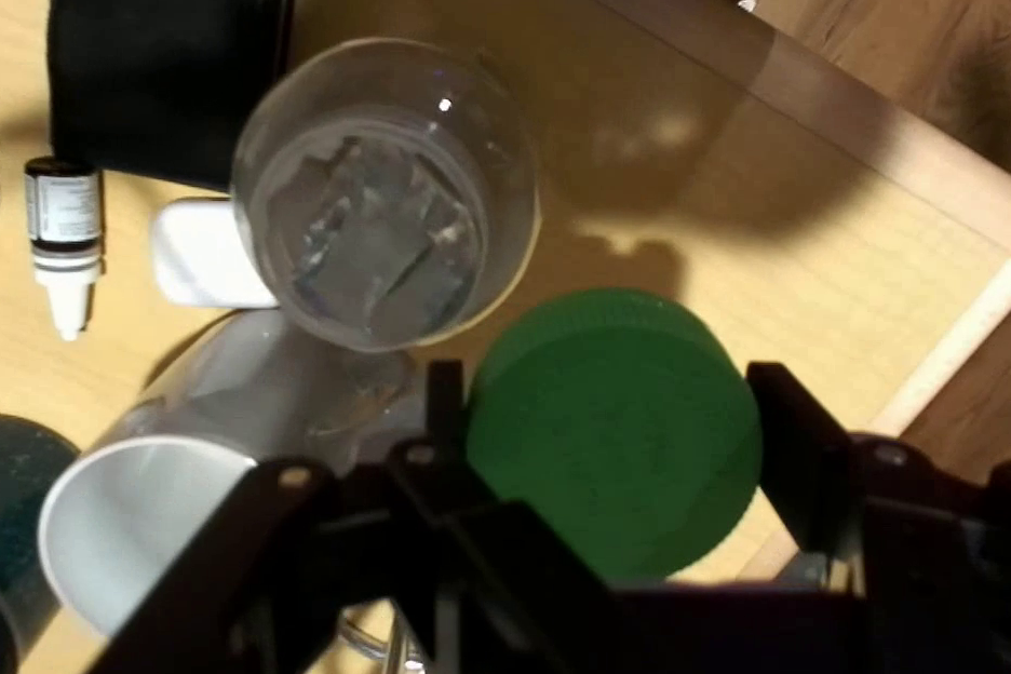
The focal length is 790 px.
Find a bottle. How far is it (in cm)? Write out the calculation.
Position in the image: (58, 182)
Opposite edges: (61, 160), (71, 340)
Size in the image = sqrt((71 - 61)^2 + (340 - 160)^2) = 180 px
Physical size: about 7.6 cm
Depth = focal length * physical size / size in the image = 790 * 7.6 / 180 = 33.4 cm
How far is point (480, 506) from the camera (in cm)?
10.5
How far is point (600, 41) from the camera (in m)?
0.30
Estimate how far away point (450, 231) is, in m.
0.17
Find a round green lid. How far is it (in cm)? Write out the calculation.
Position in the image: (616, 432)
Opposite edges: (506, 331), (738, 518)
Size in the image = sqrt((738 - 506)^2 + (518 - 331)^2) = 298 px
Physical size: about 6.0 cm
Depth = focal length * physical size / size in the image = 790 * 6.0 / 298 = 15.9 cm
